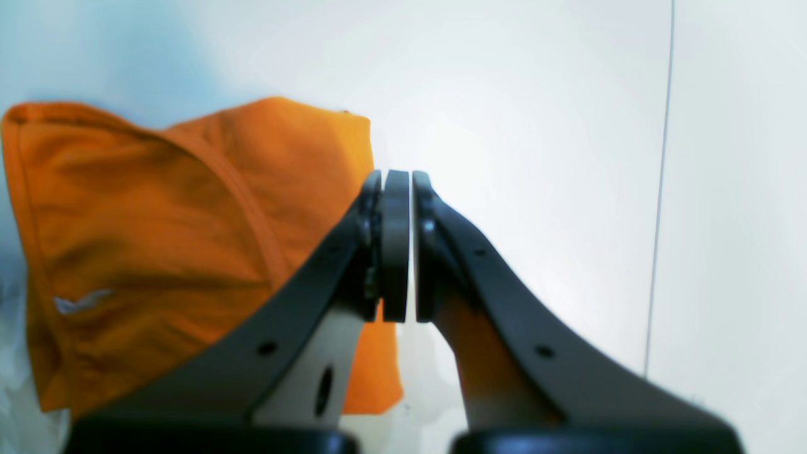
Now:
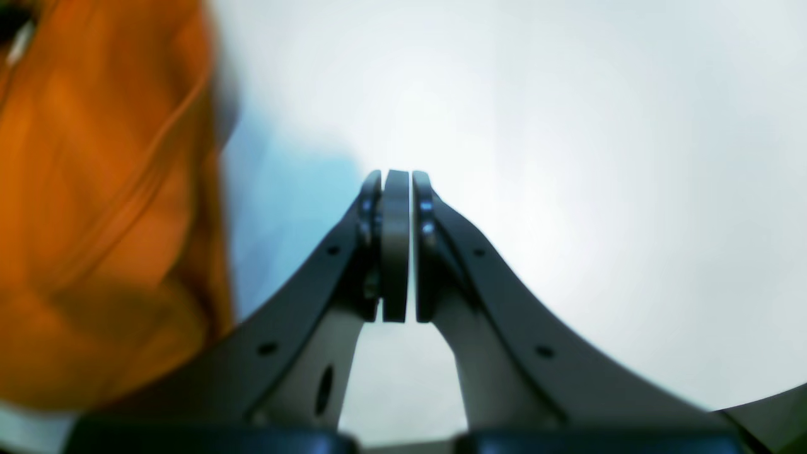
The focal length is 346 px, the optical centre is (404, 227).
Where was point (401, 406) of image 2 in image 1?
out of view
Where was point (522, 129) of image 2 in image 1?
[648, 347]
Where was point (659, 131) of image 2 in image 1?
[751, 363]
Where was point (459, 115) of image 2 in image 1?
[601, 329]
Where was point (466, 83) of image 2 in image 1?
[610, 307]
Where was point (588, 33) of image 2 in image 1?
[705, 284]
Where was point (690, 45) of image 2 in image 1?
[779, 302]
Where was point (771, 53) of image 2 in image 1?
out of view
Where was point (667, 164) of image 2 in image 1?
[755, 390]
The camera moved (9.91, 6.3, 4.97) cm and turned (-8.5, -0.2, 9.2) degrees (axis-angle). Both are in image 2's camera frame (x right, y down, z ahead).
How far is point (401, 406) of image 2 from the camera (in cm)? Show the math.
In image 1: out of view, so can't triangulate
Estimated depth ~ 18.2 cm
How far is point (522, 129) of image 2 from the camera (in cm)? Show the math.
In image 1: (648, 347)
Lens distortion: small
With the camera's turn undone = (648, 347) rotated by (8.5, 0.2, -9.2) degrees = (654, 254)
Shift in x = 654 - 522 = 132 px
Pixels from centre = 654 - 404 = 250 px
Depth = (focal length * move right - pixels from centre * move ahead) / shift = (346 * 9.91 - 250 * 4.97) / 132 = (3428.86 - 1242.5) / 132 = 2186.36 / 132 = 16.6 cm
